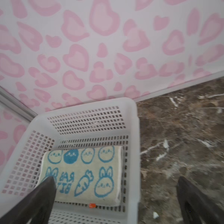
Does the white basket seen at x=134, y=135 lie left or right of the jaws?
Going by the photo, right.

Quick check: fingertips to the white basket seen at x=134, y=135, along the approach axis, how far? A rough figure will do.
Still 14 centimeters.

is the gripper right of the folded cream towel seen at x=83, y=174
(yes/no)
Yes.

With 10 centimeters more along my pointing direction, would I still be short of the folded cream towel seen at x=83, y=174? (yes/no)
Yes.

